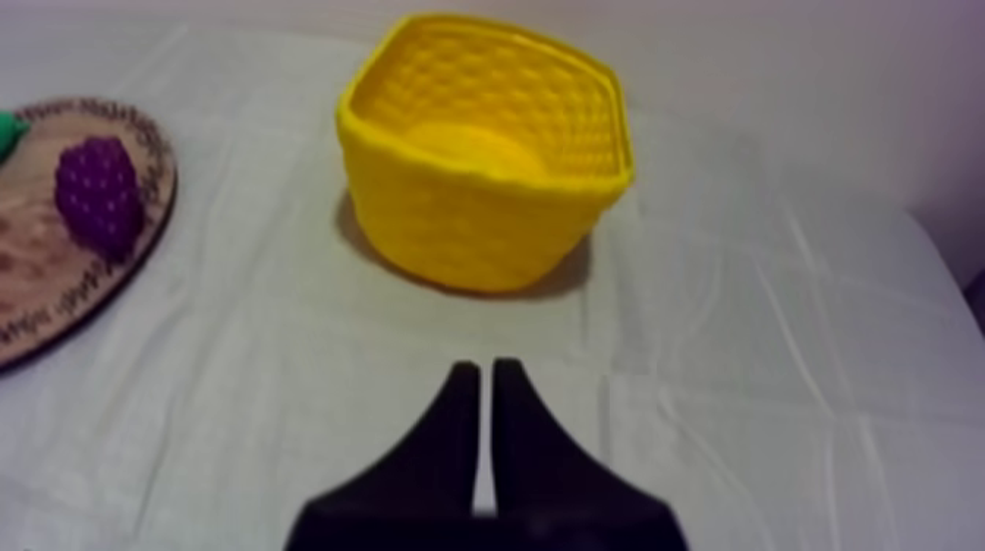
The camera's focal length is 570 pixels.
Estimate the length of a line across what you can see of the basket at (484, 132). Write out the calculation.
Physical size ≈ 16.4 cm
Edge pixels: (340, 104), (609, 204)
Apparent size = √((609 − 340)² + (204 − 104)²) = 287 px
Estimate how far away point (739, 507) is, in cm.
31.1
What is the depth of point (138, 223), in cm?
32.5
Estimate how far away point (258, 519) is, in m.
0.24
